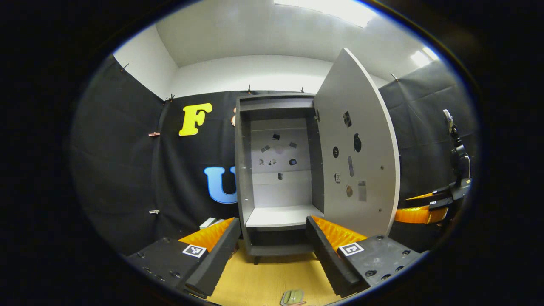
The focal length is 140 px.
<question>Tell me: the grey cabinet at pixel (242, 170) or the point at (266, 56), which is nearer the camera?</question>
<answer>The grey cabinet at pixel (242, 170) is nearer the lens.</answer>
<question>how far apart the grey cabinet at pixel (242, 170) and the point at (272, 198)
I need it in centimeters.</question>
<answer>They're about 35 centimeters apart.</answer>
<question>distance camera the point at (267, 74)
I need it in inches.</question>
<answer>Its depth is about 48 inches.</answer>
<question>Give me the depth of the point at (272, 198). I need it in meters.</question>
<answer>Somewhere near 0.81 meters.</answer>
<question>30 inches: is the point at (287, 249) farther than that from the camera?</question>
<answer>No</answer>
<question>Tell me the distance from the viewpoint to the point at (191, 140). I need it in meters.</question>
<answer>That's 0.96 meters.</answer>
